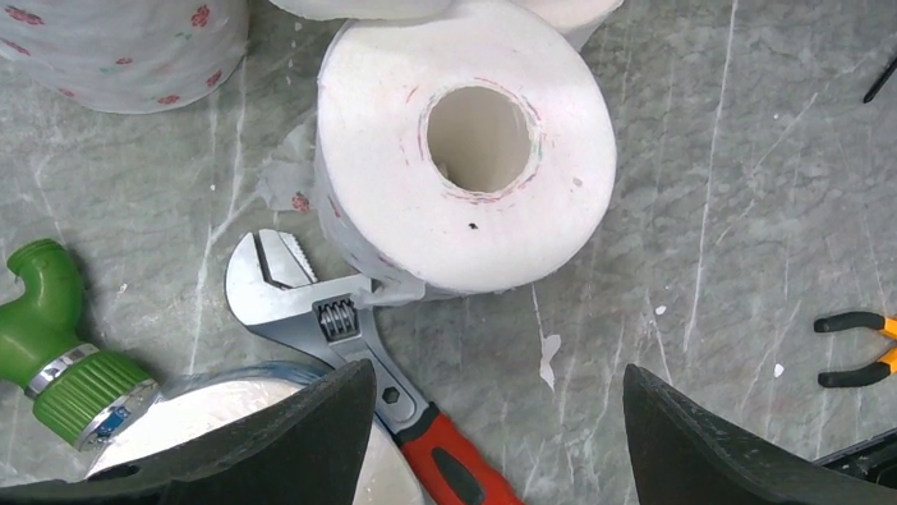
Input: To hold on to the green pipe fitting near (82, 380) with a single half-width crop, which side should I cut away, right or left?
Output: right
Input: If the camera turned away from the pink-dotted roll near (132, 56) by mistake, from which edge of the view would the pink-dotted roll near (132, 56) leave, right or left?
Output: left
